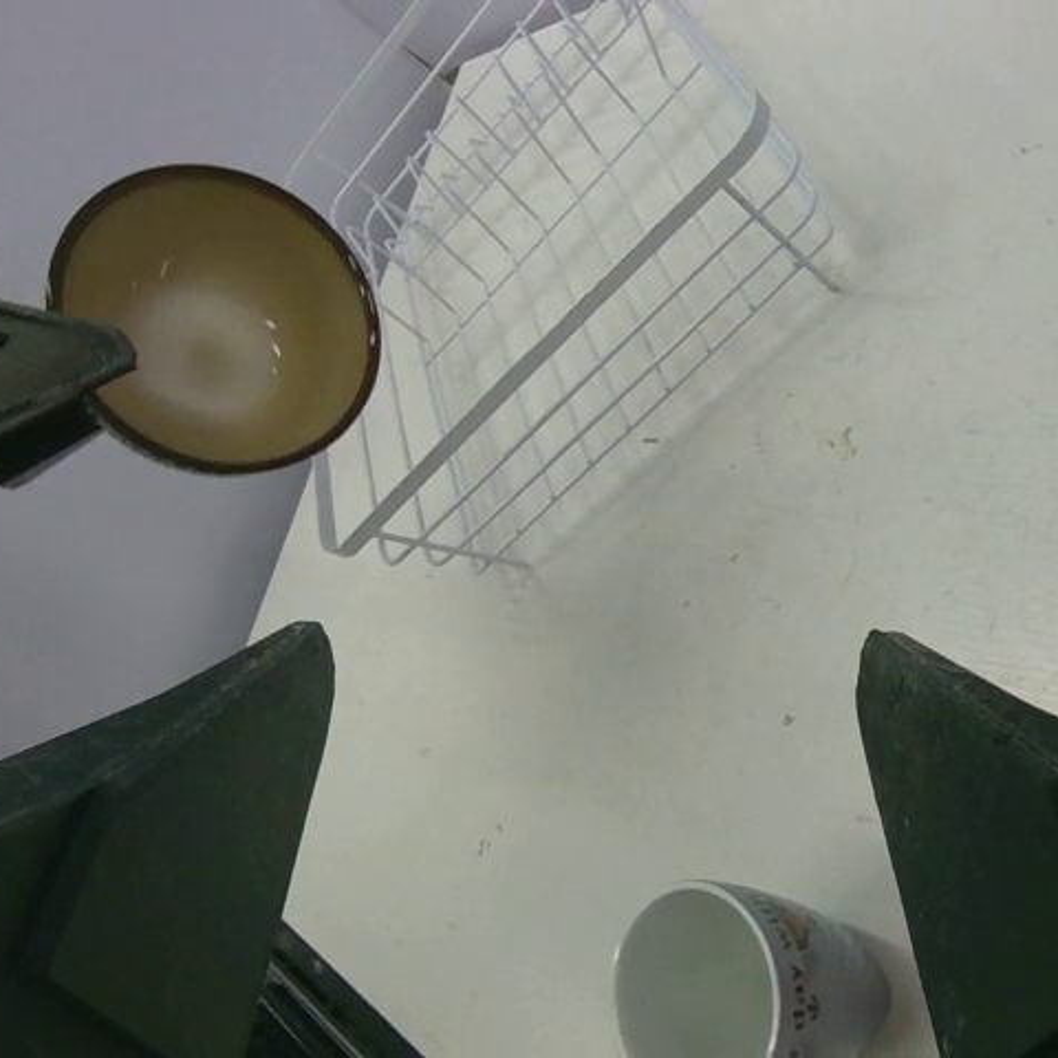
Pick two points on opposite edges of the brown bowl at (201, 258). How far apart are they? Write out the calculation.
Physical size: about 11.1 cm
Edges: (150, 170), (288, 464)
Apparent size = sqrt((288 - 150)^2 + (464 - 170)^2) = 325 px
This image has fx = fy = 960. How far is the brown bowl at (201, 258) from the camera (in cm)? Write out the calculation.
Distance from the camera = focal length * physical size / apparent size = 960 * 11.1 / 325 = 32.8 cm
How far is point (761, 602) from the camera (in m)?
0.442
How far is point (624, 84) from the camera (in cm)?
66.7
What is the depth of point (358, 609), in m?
0.684
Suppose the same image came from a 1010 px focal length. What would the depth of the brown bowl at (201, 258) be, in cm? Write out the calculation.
Distance from the camera = focal length * physical size / apparent size = 1010 * 11.1 / 325 = 34.5 cm
